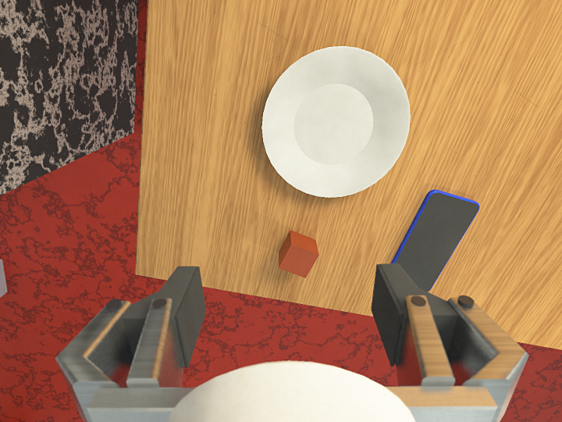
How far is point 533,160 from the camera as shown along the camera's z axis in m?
0.38

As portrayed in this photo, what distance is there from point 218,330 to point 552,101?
4.705 feet

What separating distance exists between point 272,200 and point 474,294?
1.081 feet

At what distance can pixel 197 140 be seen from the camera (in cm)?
36.8

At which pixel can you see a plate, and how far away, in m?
(336, 121), 0.356 m

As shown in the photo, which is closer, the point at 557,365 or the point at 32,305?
the point at 32,305

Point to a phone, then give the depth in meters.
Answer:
(434, 236), 0.414 meters

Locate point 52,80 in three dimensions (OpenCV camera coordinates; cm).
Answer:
(-45.9, -26.3, 63.8)

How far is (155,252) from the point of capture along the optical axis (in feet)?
1.41

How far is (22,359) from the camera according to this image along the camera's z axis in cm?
153.5

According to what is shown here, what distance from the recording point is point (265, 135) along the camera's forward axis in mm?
346

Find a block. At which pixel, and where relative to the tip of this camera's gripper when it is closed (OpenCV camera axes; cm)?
(297,254), offset (1.8, 2.1, 25.8)

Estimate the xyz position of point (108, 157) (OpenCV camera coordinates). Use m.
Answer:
(-0.612, -0.189, 1.125)

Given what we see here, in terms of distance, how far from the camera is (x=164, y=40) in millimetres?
325

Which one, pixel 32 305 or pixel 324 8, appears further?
pixel 32 305

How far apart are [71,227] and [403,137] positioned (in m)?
1.31

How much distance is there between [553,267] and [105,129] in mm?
1030

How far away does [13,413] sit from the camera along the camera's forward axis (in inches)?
67.13

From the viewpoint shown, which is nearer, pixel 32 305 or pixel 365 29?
pixel 365 29

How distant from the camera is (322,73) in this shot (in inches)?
12.97
